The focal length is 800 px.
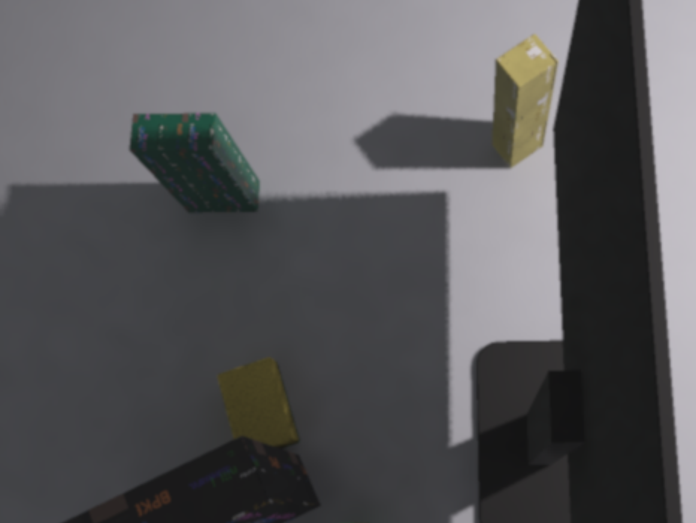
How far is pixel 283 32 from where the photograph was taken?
3.445 feet

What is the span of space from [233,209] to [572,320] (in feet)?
1.54

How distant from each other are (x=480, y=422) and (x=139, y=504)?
1.197 feet

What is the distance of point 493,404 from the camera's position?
85.4 centimetres

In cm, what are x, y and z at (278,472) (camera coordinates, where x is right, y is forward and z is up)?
(-6.4, 73.6, -19.6)

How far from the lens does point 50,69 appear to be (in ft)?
3.55

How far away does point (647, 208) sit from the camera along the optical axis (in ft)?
1.24

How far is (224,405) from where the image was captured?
88.3cm

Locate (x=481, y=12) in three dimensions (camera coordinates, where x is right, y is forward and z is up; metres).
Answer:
(0.170, 1.017, 0.312)

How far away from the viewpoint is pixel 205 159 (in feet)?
2.77

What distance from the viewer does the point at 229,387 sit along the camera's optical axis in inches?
34.90

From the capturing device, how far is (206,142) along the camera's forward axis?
0.82m

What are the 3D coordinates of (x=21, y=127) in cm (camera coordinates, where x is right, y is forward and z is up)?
(-40.1, 106.3, 16.3)

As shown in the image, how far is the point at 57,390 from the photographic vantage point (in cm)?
94.8

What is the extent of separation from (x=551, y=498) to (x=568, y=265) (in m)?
0.29
